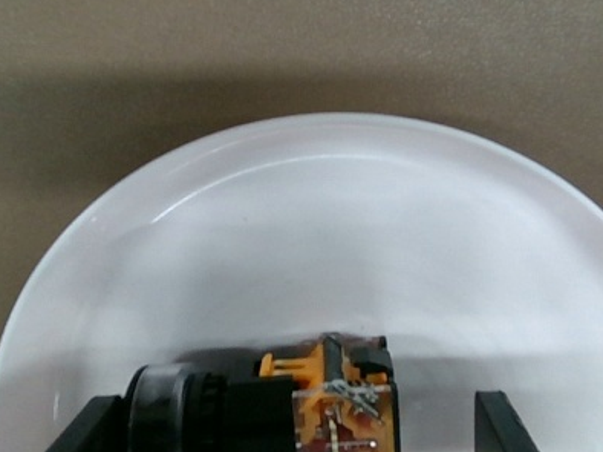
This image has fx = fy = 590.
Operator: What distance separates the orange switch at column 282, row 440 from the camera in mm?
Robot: 139
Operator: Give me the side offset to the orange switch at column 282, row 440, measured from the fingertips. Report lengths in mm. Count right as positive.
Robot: -3
